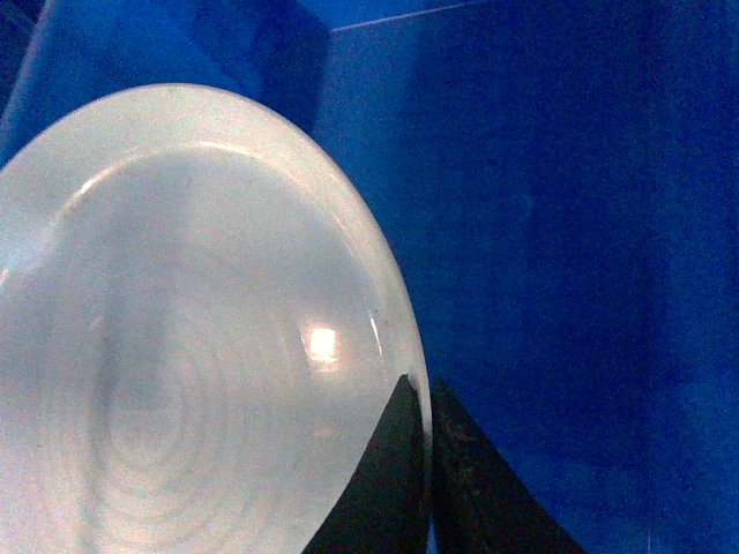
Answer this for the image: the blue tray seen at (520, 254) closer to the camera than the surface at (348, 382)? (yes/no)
no
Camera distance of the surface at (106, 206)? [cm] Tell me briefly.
The camera is 14.6 centimetres from the surface at (106, 206).
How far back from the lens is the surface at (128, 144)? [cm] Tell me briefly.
It's about 13.9 centimetres away.
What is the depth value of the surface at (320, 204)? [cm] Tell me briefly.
The depth is 11.5 centimetres.
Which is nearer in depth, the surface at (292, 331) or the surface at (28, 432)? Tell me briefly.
The surface at (292, 331), by the look of it.
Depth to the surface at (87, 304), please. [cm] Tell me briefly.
Somewhere near 14.7 centimetres.
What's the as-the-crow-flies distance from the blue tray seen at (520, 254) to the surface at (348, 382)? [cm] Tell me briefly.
It comes to 20.9 centimetres.
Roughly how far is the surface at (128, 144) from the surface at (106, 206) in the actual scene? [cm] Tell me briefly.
Roughly 2.1 centimetres.
